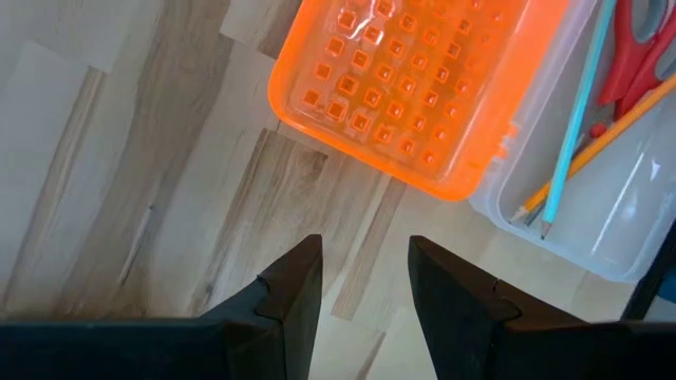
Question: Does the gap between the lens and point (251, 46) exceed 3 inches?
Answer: yes

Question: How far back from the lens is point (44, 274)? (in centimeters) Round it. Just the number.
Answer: 20

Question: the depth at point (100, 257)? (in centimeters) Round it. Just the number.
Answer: 20

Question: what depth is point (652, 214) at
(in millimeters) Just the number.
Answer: 264

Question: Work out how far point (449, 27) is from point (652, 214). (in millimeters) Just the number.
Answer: 218

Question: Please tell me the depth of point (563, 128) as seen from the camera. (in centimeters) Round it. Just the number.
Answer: 24

